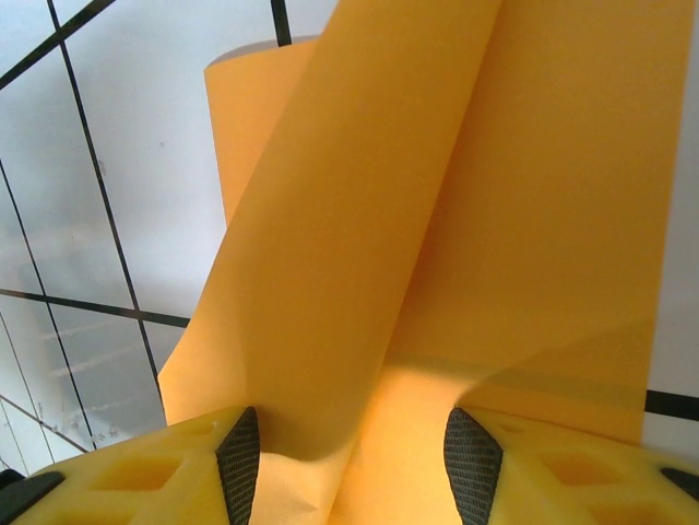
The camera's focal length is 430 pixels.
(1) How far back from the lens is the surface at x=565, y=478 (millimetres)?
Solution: About 66 millimetres
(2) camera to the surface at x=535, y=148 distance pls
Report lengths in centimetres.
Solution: About 6.8 centimetres
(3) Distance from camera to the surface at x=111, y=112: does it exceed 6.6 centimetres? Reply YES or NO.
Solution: YES
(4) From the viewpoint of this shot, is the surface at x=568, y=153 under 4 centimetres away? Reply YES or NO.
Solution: NO
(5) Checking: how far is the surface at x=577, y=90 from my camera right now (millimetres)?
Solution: About 62 millimetres
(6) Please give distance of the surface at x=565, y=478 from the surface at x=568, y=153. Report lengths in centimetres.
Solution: About 5.0 centimetres
